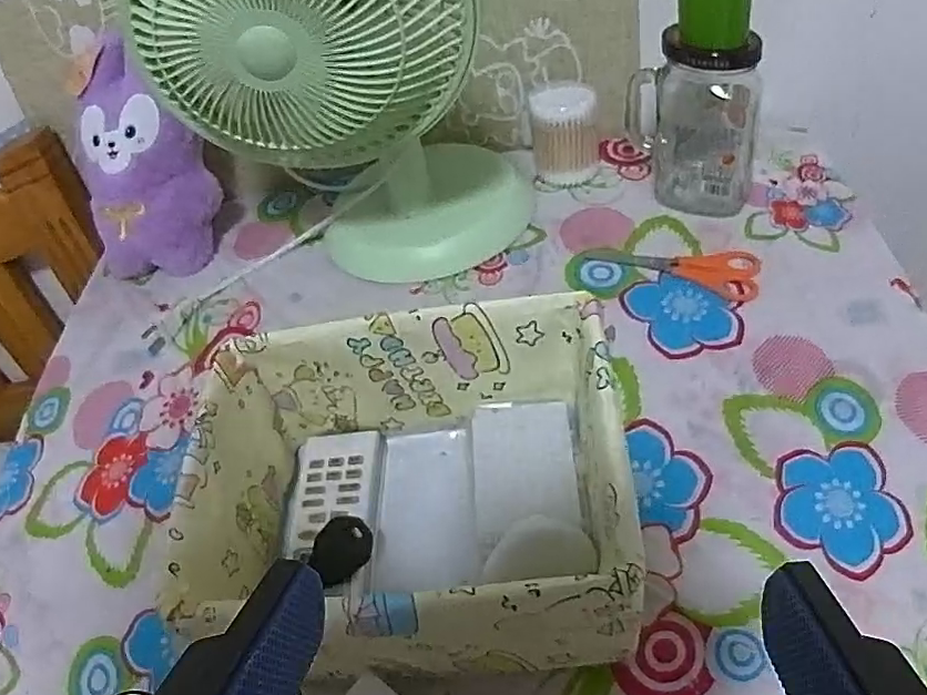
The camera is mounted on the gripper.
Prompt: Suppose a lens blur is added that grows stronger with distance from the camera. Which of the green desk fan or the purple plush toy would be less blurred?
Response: the green desk fan

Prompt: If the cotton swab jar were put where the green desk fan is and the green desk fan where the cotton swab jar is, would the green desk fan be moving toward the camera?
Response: no

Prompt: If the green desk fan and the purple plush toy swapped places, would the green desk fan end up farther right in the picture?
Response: no

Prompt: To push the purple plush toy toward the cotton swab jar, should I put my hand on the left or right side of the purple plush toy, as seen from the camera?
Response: left

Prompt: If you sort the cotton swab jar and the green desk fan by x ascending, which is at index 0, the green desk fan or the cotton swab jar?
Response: the green desk fan

